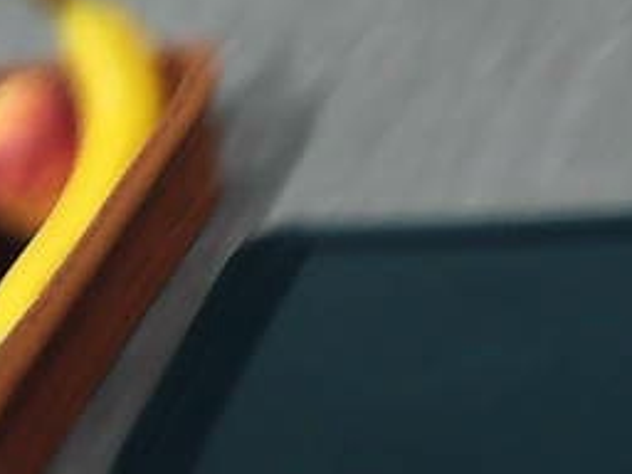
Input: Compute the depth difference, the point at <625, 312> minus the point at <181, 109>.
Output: -13.8 centimetres.
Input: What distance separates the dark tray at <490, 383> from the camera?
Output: 41.3 centimetres.
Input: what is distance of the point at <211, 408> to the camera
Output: 47.5 centimetres.
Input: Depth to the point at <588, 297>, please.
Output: 42.3 centimetres.
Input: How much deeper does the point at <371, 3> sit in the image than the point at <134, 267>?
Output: 14.1 centimetres.
